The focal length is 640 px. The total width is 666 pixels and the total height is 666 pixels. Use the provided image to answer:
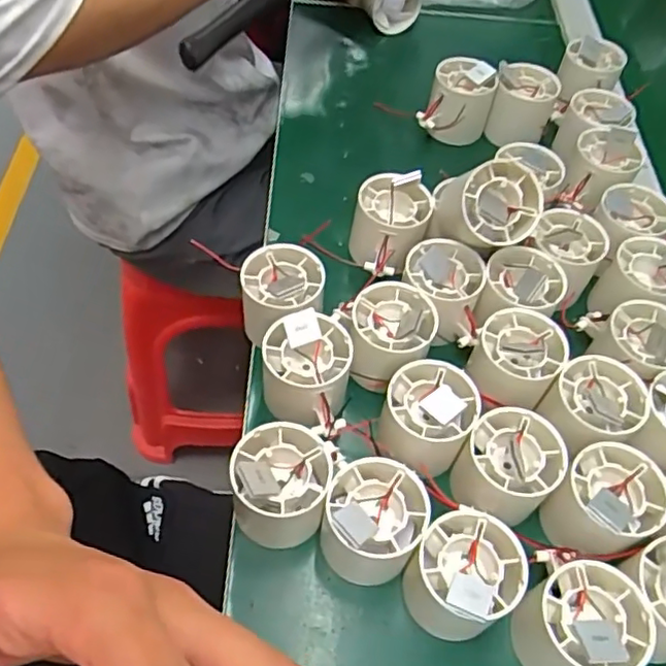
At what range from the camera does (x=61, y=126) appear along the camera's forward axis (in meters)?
0.674

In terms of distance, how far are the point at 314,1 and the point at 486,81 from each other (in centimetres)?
25.8

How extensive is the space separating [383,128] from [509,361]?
0.927ft

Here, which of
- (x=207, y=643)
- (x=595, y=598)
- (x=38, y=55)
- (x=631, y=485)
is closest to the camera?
(x=207, y=643)

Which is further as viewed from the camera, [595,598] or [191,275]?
[191,275]

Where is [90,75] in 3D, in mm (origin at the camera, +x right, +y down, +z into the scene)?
(-226, -239, 603)

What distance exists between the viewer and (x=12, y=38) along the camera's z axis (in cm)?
43.3

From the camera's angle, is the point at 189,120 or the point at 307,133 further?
the point at 189,120

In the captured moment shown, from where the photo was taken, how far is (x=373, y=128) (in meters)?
0.579

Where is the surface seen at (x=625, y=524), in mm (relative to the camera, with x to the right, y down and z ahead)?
(151, 99, 327)

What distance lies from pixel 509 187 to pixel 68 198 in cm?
53.2

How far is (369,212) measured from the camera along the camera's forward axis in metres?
0.456

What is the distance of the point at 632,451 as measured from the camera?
0.357 m

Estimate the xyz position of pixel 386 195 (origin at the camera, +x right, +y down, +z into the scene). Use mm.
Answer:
(39, -100, 472)

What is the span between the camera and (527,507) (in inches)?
14.71

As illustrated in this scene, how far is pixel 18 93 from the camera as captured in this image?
661 mm

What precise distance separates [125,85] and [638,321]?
19.97 inches

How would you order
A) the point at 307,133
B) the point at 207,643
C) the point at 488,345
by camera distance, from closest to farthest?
the point at 207,643 → the point at 488,345 → the point at 307,133

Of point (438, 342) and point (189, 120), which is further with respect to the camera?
point (189, 120)

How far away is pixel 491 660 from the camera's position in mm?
332

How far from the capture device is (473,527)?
33.3 centimetres

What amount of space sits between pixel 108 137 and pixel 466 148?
36.8cm

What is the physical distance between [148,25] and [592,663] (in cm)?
52.4
